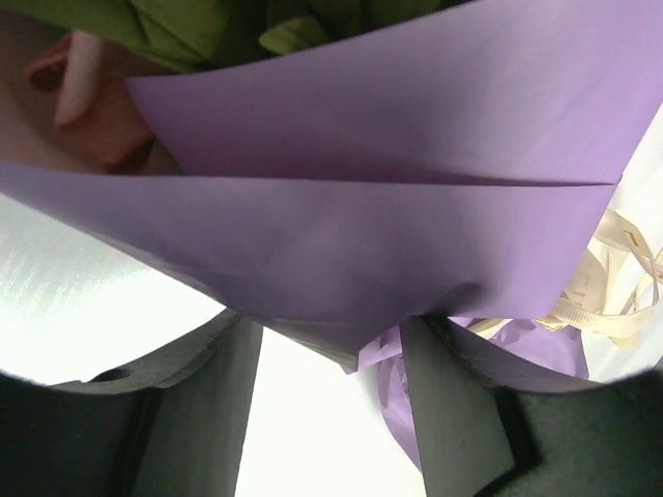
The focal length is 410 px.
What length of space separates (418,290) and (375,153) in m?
0.042

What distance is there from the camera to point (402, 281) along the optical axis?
0.108 metres

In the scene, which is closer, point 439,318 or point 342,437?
point 439,318

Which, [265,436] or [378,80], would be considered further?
[265,436]

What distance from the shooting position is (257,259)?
98 millimetres

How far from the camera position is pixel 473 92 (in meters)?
0.081

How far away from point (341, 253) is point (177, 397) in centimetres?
4.8

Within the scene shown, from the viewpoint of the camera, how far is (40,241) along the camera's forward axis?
12.2 centimetres

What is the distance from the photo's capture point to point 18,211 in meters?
0.115

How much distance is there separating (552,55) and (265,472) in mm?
235

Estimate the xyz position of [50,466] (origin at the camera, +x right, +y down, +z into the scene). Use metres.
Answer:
(-0.031, 0.024, 0.044)

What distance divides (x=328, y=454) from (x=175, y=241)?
0.207m

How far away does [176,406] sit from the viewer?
70 mm

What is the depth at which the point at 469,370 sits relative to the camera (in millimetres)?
77

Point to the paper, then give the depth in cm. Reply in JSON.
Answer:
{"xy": [394, 155], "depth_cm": 8.9}

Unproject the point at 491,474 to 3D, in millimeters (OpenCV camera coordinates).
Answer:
(27, 39, 69)

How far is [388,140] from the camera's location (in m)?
0.087

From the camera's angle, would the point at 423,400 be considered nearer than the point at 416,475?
Yes
